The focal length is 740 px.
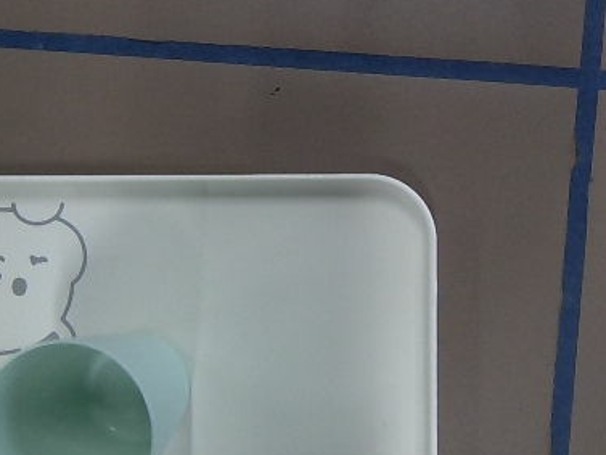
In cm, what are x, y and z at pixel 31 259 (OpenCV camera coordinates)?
(-14.2, 1.7, 40.2)

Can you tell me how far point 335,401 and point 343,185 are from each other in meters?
0.109

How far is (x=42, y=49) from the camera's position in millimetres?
402

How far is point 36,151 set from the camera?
1.322 ft

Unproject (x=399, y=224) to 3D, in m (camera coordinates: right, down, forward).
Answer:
(0.049, -0.002, 0.374)

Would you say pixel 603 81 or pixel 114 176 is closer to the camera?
pixel 603 81

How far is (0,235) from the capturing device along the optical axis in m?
0.404

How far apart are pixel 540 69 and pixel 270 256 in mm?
167

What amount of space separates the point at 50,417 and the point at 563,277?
256 millimetres

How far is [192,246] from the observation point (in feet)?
1.281

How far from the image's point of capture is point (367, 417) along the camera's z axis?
379 mm

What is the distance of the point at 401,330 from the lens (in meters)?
0.376

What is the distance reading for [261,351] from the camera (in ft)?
1.269

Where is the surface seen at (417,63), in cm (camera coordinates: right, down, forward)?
(5.9, -8.4, 37.5)

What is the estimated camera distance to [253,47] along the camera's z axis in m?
0.387

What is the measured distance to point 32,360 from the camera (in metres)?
0.346

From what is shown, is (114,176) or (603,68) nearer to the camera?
(603,68)

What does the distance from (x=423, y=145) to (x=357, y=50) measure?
0.060 m

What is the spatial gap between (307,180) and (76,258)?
0.422 ft

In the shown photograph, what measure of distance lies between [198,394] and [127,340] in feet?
0.150
